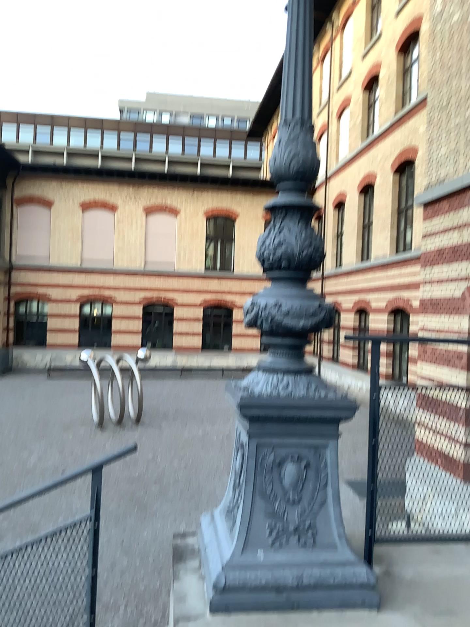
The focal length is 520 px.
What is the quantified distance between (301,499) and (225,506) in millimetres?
345

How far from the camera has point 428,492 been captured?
7.46 ft

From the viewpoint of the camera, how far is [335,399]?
200 centimetres

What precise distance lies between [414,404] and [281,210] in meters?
1.02

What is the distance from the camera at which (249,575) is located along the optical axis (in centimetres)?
187

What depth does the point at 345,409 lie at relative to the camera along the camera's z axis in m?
2.01

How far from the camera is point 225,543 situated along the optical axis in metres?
1.99

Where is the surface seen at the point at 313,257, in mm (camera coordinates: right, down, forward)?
(322, -201, 2113)

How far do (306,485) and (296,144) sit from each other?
4.48ft

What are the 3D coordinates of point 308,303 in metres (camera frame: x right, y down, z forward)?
(0.29, -0.01, 2.02)

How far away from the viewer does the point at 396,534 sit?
89.8 inches

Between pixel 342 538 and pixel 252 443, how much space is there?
2.18 feet

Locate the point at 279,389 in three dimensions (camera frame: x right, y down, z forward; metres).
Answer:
(0.17, 0.31, 1.97)

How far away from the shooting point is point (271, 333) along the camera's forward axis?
6.80ft

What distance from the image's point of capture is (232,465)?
2.21 metres

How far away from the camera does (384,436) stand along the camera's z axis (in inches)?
88.5
